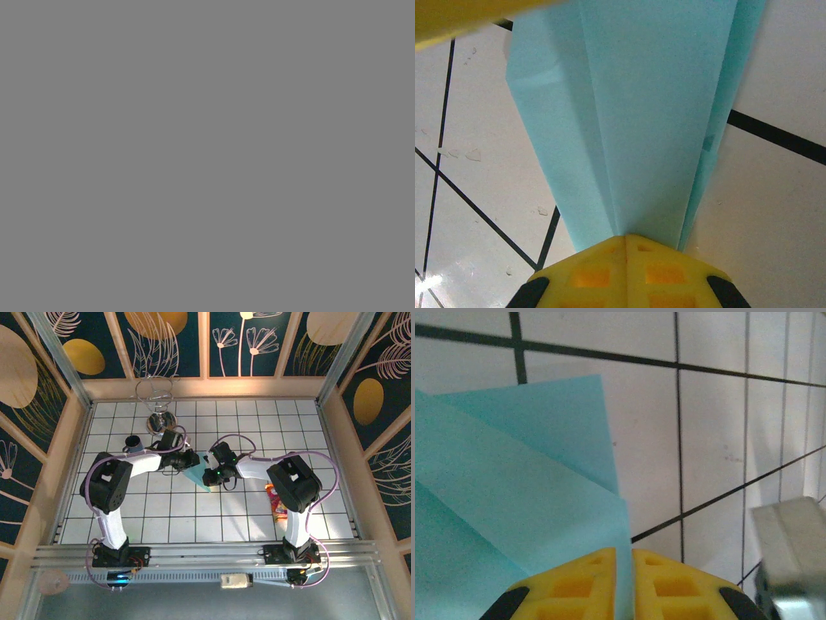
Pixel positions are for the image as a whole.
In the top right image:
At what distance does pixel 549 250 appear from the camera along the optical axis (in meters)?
0.117

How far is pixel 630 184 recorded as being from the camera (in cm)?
8.5

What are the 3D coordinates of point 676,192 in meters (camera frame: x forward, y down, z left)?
(0.079, 0.011, -0.017)

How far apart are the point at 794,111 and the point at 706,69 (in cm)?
2.5

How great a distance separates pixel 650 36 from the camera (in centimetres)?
7.2

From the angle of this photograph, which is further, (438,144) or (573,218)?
(438,144)

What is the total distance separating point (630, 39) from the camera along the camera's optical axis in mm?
75

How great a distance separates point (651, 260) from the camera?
0.236 ft

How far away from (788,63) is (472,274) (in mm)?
191

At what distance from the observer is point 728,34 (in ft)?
0.212

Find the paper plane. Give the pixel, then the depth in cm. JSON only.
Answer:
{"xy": [639, 115], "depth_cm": 7.9}

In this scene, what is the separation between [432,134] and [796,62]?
191 mm

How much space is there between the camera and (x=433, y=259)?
18.2 cm

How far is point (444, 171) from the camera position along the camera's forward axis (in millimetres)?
158

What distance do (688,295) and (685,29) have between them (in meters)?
0.067

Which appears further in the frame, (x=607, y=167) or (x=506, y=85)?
(x=506, y=85)

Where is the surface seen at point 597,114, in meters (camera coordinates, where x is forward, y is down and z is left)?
(0.089, -0.015, 0.008)

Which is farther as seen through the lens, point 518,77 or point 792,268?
point 518,77
